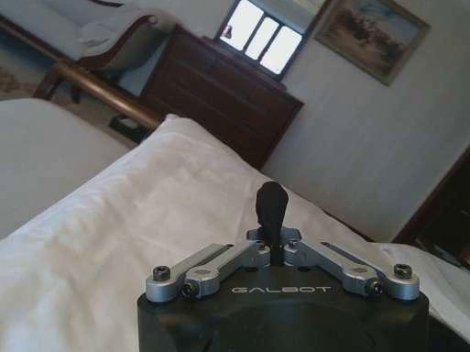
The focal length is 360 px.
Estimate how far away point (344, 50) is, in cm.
318.7
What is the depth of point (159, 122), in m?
1.46
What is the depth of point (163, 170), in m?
0.94
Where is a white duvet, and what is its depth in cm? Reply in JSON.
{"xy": [46, 298], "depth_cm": 42.6}
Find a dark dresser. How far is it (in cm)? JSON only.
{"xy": [199, 81], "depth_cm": 284.3}
